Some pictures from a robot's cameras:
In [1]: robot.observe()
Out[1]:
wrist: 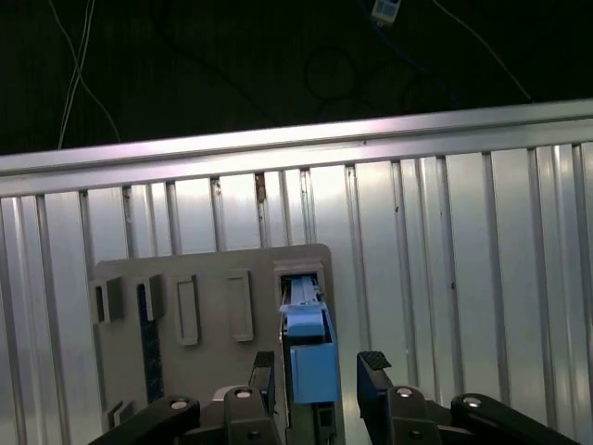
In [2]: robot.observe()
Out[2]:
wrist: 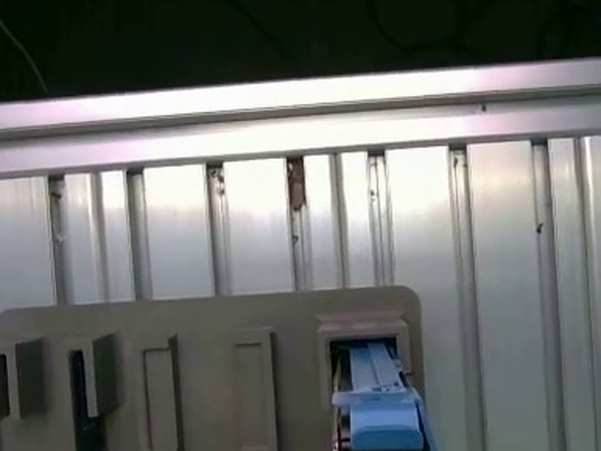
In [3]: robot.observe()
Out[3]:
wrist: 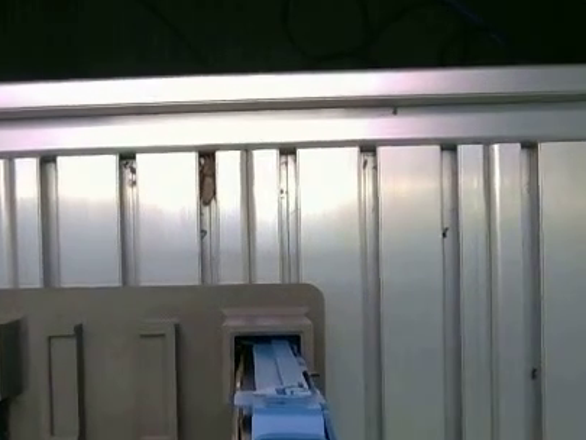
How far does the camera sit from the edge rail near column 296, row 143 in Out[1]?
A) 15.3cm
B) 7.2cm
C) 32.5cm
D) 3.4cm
C
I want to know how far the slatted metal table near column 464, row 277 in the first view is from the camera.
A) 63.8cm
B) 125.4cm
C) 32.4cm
C
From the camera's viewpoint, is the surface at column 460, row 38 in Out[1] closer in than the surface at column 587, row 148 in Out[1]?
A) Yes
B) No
B
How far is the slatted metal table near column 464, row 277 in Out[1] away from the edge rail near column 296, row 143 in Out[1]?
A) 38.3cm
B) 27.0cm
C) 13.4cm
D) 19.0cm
D
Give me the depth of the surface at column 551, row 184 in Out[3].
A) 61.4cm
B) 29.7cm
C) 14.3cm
B
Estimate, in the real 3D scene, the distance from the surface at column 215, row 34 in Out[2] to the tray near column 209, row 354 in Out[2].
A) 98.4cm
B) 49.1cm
A
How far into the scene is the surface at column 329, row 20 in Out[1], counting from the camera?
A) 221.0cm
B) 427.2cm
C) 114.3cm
C
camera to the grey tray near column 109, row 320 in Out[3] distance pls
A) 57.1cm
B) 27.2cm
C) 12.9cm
B
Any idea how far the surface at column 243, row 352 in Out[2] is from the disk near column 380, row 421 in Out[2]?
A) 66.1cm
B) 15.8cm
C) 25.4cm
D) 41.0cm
B
